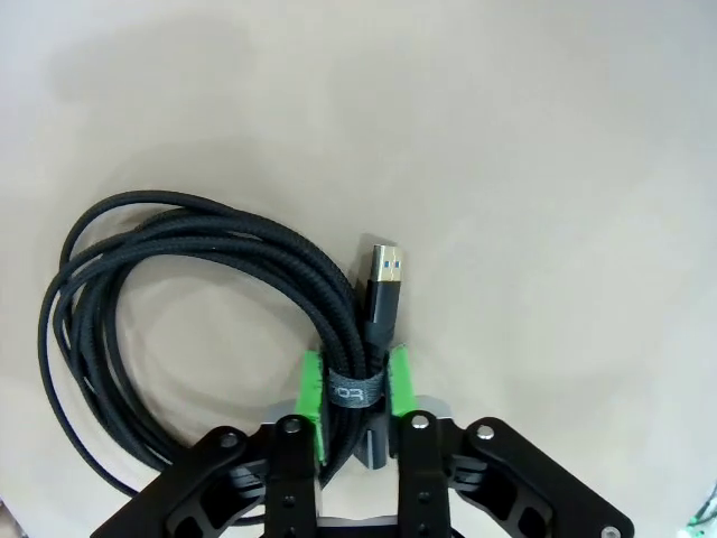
**Question:** Check which of pixel column 350, row 474 and pixel column 150, row 231 is farther from the camera.
**Answer:** Pixel column 350, row 474

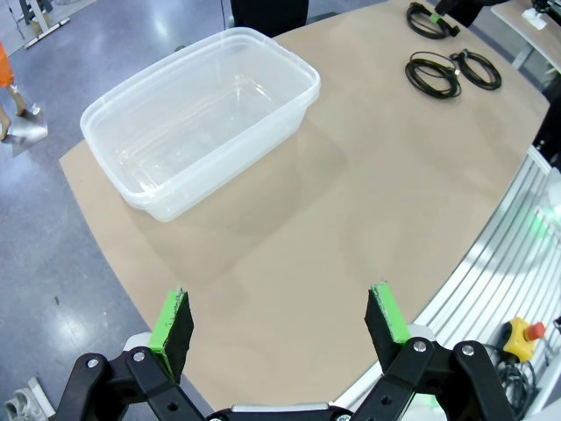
**Question:** Check which of pixel column 208, row 202 and pixel column 311, row 349 is farther from the camera.
**Answer:** Pixel column 208, row 202

